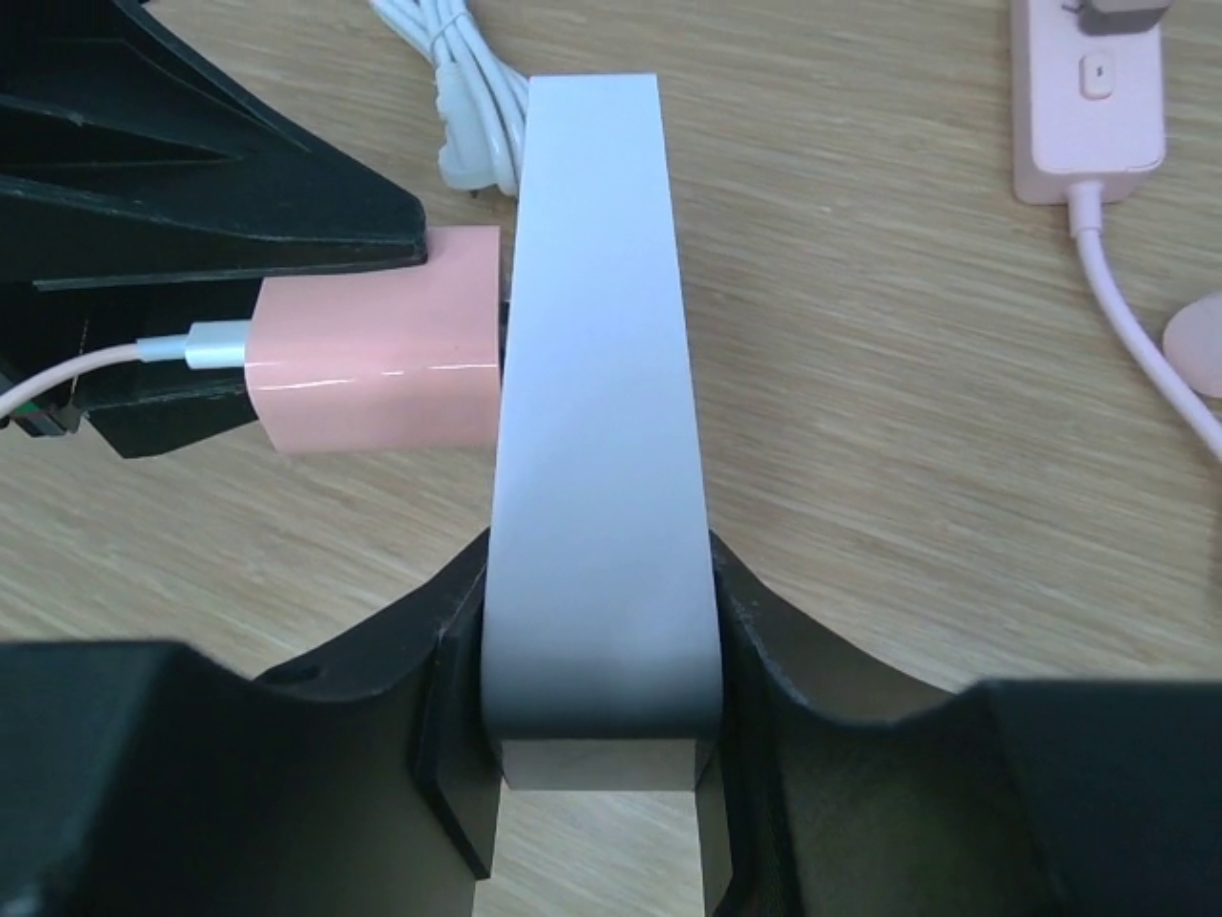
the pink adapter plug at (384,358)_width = 31 millimeters.
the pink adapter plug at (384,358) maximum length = 44 millimeters.
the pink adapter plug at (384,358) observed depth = 124 millimeters.
